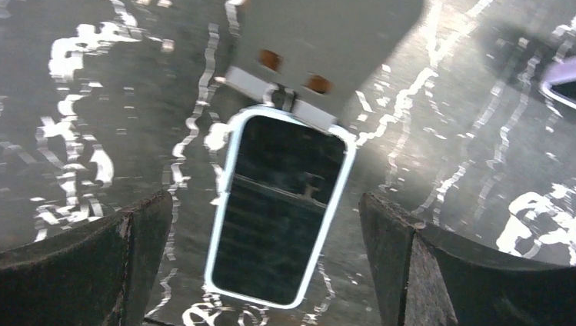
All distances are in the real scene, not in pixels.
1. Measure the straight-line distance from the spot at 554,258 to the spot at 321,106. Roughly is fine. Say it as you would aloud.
two hundred twelve millimetres
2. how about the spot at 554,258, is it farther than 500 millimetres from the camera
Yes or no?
no
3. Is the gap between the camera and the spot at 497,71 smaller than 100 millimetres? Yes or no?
no
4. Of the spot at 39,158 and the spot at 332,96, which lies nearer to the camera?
the spot at 332,96
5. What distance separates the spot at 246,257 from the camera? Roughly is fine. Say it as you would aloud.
two hundred forty-eight millimetres
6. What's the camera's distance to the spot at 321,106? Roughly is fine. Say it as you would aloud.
one hundred ninety-five millimetres
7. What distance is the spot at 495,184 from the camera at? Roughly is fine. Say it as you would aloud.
two hundred twenty-seven millimetres
